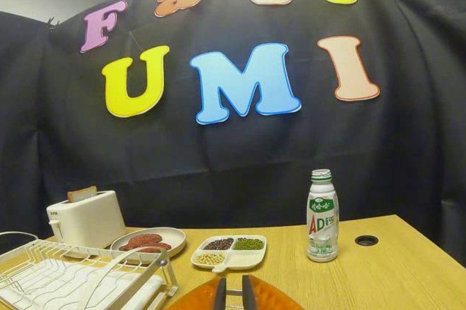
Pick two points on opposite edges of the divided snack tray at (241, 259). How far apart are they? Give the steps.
Real size ≈ 16.0 cm
Edges: (191, 256), (266, 249)
Size in pixels = √((266 − 191)² + (256 − 249)²) = 75 px
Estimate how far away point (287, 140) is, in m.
0.706
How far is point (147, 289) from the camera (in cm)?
32.7
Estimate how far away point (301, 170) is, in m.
0.714
